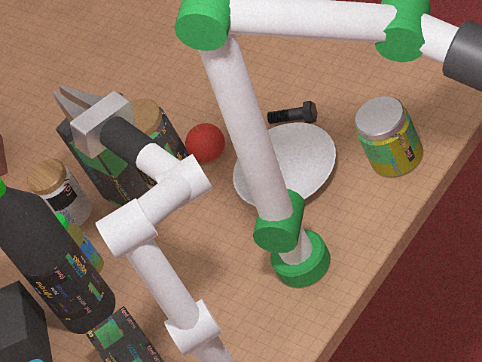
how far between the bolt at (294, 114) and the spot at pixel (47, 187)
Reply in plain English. Approximately 1.3 feet.
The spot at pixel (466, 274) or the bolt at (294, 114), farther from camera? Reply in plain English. I think the spot at pixel (466, 274).
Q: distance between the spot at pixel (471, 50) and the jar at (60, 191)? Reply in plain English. Approximately 2.5 feet.
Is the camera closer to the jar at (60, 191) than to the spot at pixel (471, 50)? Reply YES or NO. NO
